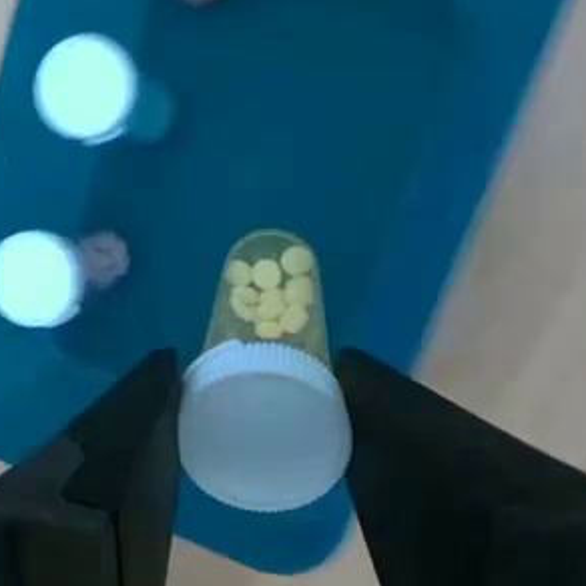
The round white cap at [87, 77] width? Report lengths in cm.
2.6

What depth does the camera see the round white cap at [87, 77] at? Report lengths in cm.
16.7

